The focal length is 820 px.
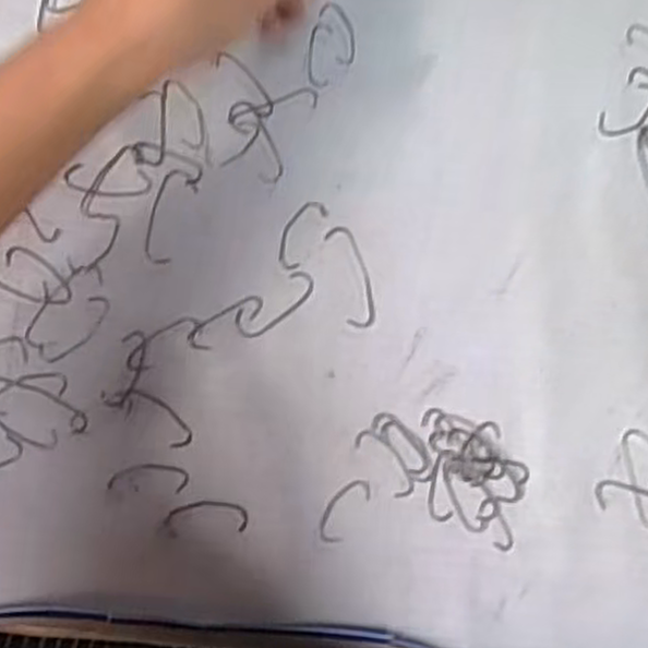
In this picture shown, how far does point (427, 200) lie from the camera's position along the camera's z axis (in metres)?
0.414

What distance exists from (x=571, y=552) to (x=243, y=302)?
0.197m

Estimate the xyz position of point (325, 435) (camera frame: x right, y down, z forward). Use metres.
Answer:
(0.000, 0.053, 0.386)

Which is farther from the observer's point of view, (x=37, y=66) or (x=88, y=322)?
(x=88, y=322)

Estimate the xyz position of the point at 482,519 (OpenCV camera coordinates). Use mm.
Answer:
(74, 94, 391)

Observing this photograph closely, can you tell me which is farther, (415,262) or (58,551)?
(415,262)

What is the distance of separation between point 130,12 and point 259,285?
0.475 feet

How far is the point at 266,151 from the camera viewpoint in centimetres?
40.5

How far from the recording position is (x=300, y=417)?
0.384m

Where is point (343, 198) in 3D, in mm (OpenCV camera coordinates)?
(8, -61, 407)

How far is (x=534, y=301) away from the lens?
414 mm

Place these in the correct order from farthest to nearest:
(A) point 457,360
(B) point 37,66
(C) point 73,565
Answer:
(A) point 457,360
(C) point 73,565
(B) point 37,66

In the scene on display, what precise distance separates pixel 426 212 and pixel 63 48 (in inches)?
7.78

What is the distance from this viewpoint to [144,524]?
363 mm

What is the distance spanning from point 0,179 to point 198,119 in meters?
0.152

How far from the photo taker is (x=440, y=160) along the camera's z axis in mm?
419

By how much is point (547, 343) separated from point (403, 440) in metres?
0.087

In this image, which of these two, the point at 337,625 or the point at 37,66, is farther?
the point at 337,625

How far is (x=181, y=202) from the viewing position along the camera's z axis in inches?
15.48

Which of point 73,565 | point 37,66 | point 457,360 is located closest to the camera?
point 37,66

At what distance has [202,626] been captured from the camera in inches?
14.06

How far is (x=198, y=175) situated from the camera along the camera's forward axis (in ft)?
1.303

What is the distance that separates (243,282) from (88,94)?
13.5 cm
